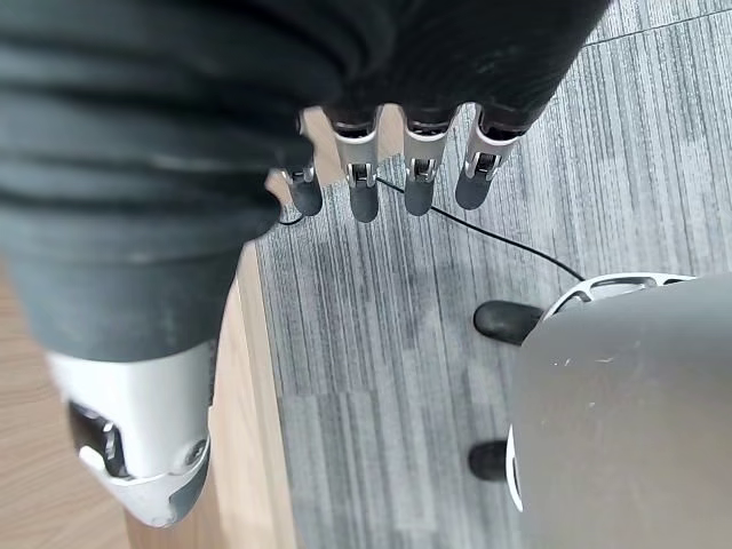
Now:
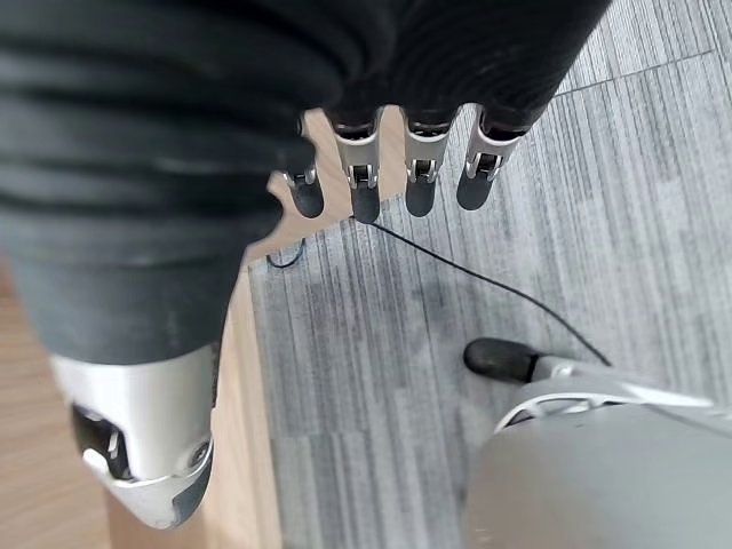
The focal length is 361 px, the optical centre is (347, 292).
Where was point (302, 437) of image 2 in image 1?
[309, 397]
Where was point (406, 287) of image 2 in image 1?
[416, 248]
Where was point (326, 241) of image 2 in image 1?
[334, 198]
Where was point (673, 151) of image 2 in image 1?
[699, 109]
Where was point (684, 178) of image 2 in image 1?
[709, 139]
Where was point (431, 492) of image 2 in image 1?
[436, 450]
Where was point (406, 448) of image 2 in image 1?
[412, 408]
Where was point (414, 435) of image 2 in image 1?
[420, 395]
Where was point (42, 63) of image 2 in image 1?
on the gripper
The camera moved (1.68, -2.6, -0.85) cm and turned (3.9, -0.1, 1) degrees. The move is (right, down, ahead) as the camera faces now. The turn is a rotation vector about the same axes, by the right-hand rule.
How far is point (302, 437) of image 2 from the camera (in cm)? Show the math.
Same point in image 1: (309, 397)
Lens distortion: small
With the camera's turn undone = (309, 397) rotated by (-3.9, 0.1, -1) degrees = (311, 425)
Shift in y = 425 - 437 = -12 px
Pixels from centre = 425 - 292 = 133 px
Depth = (focal length · move down - pixels from centre · move ahead) / shift = (361 · (-2.6) - 133 · (-0.85)) / (-12) = (-938.6 - (-113.05)) / (-12) = -825.55 / (-12) = 68.8 cm
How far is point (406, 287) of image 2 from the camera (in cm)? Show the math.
Same point in image 1: (416, 248)
Lens distortion: small
With the camera's turn undone = (416, 248) rotated by (-3.9, 0.1, -1) degrees = (416, 272)
Shift in y = 272 - 287 = -15 px
Pixels from centre = 272 - 292 = -20 px
Depth = (focal length · move down - pixels from centre · move ahead) / shift = (361 · (-2.6) - (-20) · (-0.85)) / (-15) = (-938.6 - 17) / (-15) = -955.6 / (-15) = 63.7 cm
